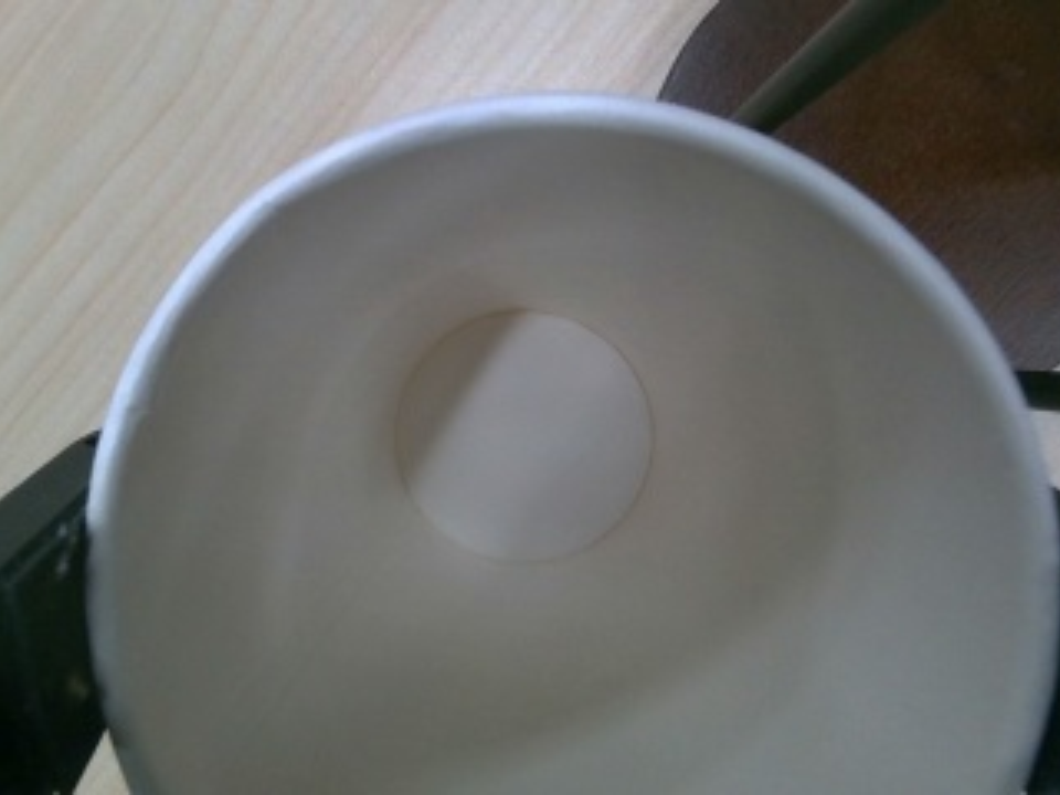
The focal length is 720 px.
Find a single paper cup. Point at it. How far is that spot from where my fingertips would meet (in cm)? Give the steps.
Where the fingertips would meet: pixel (499, 438), depth ≈ 11.2 cm
Single paper cup: pixel (561, 498), depth ≈ 16.7 cm
Ahead = object depth − fingertip depth = 16.7 − 11.2 = 5.5 cm
Right of the fingertips ≈ 2.0 cm
Down from the fingertips ≈ 1.7 cm
Distance = √(ahead² + right² + down²) = √(5.5² + 2.0² + 1.7²) = 6.1 cm
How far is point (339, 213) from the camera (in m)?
0.070
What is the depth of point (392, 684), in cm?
10.6
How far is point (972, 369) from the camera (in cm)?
6.1
